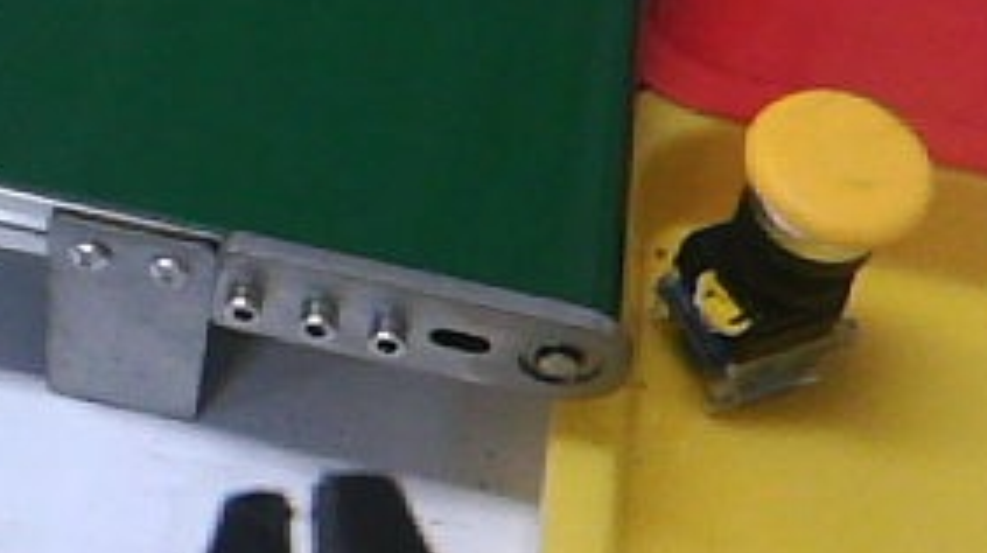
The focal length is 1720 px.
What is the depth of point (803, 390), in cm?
40.0
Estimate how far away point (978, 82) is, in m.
0.462
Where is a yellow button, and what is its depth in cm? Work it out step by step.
Position in the image: (838, 169)
Opposite edges: (799, 91), (878, 247)
Size in pixels = √((878 − 799)² + (247 − 91)²) = 175 px
True size ≈ 3.7 cm
Distance from the camera = focal length × true size ÷ size in pixels = 1720 × 3.7 ÷ 175 = 36.4 cm
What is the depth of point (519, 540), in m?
0.371
